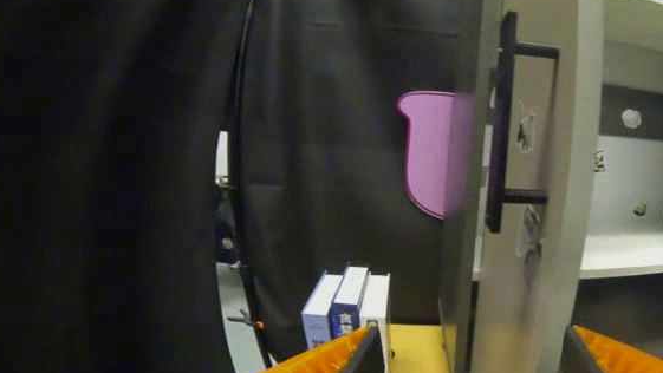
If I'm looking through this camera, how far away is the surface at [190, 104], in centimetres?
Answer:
64.8 centimetres
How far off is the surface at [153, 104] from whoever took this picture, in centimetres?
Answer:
58.0 centimetres
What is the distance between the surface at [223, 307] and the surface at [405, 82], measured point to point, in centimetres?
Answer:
71.0 centimetres
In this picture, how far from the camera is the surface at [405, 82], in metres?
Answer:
0.693 metres
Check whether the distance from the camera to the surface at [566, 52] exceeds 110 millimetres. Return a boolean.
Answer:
true
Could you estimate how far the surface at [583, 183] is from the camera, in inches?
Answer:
5.9 inches
